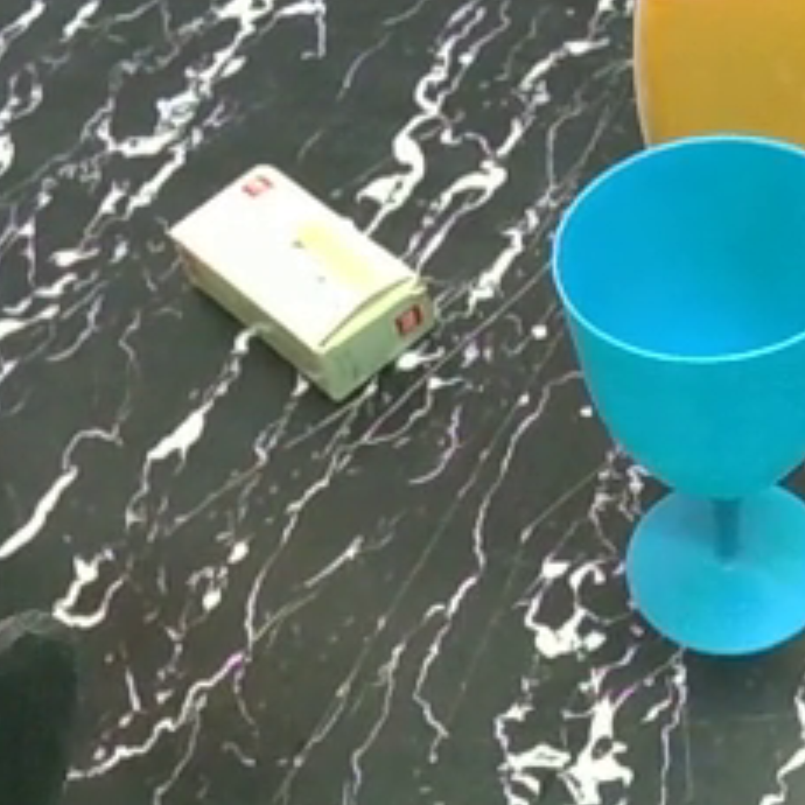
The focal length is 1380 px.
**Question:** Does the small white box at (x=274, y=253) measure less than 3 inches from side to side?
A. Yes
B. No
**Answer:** A

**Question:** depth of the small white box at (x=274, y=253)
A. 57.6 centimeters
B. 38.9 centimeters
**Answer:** A

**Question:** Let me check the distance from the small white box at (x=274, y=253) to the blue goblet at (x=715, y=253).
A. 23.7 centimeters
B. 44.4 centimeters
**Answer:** A

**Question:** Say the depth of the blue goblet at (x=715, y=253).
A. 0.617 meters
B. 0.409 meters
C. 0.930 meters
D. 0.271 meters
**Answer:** B

